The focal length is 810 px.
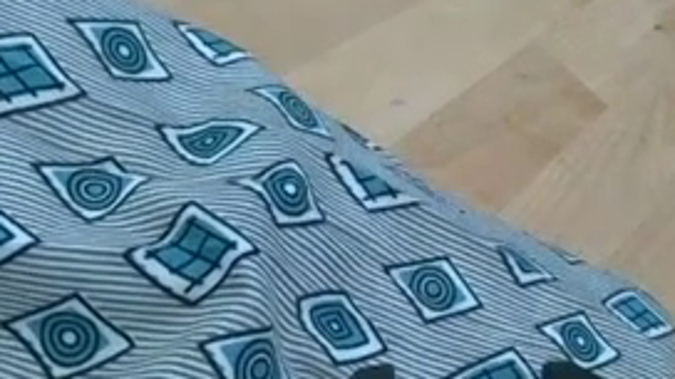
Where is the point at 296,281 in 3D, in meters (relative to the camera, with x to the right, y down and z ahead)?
(-0.008, 0.019, 0.168)

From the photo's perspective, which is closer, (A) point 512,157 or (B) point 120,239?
(B) point 120,239

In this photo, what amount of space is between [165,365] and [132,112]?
6.3cm

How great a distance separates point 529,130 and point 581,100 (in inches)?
1.79

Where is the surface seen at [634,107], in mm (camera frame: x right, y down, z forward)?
(147, -40, 391)

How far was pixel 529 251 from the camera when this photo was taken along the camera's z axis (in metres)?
0.21

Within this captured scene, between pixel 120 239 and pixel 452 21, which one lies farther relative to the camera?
pixel 452 21

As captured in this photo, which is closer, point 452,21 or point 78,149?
point 78,149

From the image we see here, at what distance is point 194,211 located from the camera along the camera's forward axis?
164 millimetres

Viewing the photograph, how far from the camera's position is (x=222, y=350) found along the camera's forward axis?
151 millimetres

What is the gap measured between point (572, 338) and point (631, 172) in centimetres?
18.6

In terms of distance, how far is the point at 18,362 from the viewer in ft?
0.52

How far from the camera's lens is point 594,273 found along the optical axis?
21.6cm

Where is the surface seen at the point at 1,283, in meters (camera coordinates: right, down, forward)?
(-0.064, 0.018, 0.158)

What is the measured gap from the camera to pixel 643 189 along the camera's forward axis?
354 mm

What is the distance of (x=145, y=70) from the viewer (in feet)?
0.64

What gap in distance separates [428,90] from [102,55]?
0.18 meters

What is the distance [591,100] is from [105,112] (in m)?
0.26

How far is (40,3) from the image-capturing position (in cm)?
18.8

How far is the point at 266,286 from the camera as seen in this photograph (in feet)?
0.53

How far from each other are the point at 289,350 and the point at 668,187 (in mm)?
262
